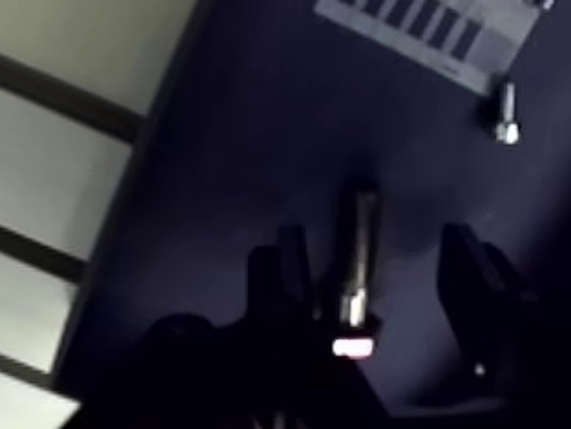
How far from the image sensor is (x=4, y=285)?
0.200m

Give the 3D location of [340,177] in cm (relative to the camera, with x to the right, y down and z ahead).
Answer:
(1.4, -0.9, 17.9)

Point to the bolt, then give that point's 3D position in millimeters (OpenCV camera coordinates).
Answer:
[362,258], at (20, 11, 181)

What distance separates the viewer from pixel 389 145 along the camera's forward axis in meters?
0.175

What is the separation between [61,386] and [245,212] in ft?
0.225

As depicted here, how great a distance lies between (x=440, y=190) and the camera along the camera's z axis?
183mm

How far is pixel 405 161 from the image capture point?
0.583ft

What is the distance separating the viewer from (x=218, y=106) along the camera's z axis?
0.548ft

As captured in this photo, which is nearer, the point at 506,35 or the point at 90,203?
the point at 506,35

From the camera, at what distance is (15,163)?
0.179 m

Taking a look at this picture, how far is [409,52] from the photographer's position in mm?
162

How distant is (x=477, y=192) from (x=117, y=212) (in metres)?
0.094

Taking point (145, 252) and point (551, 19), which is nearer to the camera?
point (551, 19)

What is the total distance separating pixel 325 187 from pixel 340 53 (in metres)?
0.036

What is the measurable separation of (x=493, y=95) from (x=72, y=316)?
0.394 feet

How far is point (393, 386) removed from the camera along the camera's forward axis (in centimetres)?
21.9

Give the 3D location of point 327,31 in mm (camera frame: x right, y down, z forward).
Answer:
(10, -42, 158)

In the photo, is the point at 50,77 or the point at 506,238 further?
the point at 506,238
